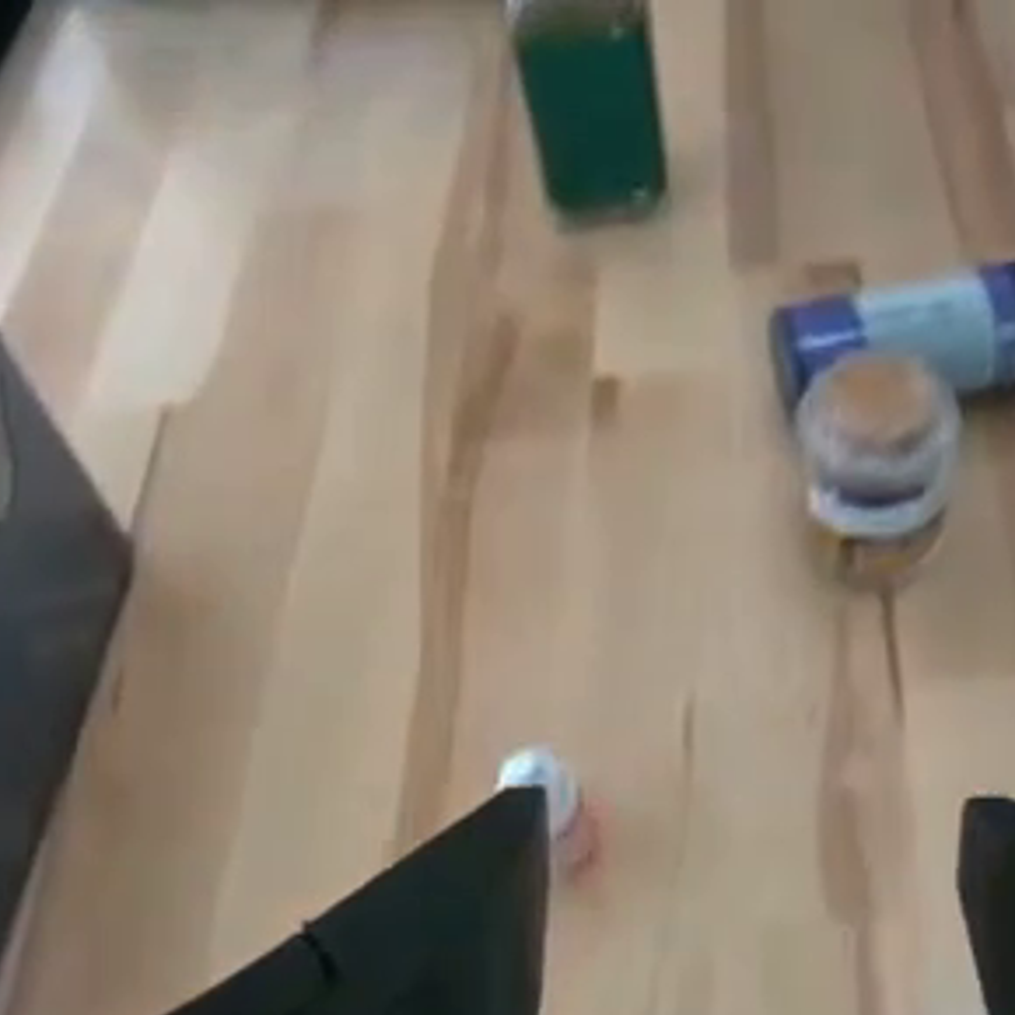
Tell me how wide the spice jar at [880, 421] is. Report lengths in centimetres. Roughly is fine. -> A gripper closing on the spice jar at [880, 421] needs an opening of about 4cm.
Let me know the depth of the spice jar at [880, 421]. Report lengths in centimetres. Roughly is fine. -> In this image, the depth of the spice jar at [880, 421] is roughly 27cm.
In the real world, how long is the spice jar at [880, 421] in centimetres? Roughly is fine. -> The actual length of the spice jar at [880, 421] is close to 6cm.
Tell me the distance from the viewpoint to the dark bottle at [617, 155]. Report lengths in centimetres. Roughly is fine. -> The dark bottle at [617, 155] appears at a camera distance of 37cm.
